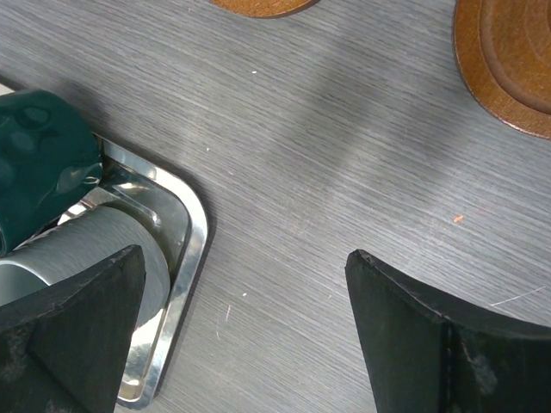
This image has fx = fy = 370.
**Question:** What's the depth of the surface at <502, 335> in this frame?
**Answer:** Around 6.3 cm.

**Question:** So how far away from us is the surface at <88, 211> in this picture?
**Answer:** The depth is 26.8 cm.

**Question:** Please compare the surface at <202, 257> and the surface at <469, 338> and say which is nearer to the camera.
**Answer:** That would be the surface at <469, 338>.

